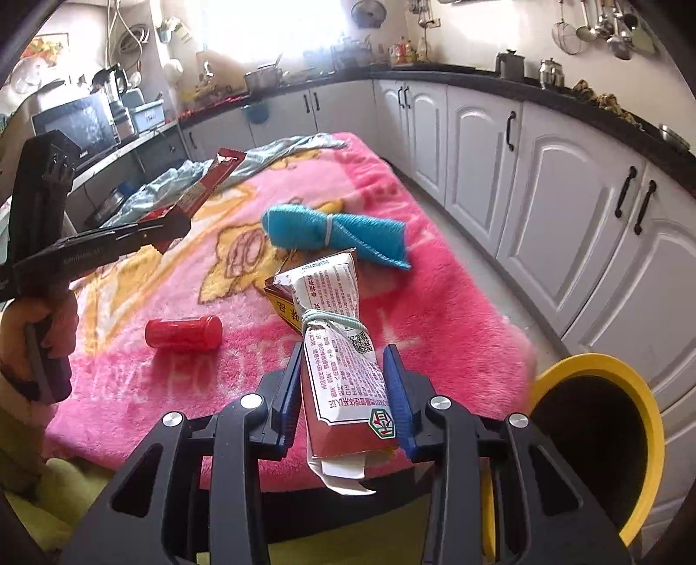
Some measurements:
[INFO] depth separation the surface at (307,360) to the surface at (412,340) (millimetres): 105
[INFO] depth separation the surface at (142,225) to the surface at (215,198) (millimetres): 341
[INFO] depth separation the surface at (444,402) to the surface at (437,191) (millimetres): 1111
[INFO] the surface at (189,89) depth value (millimetres): 1360
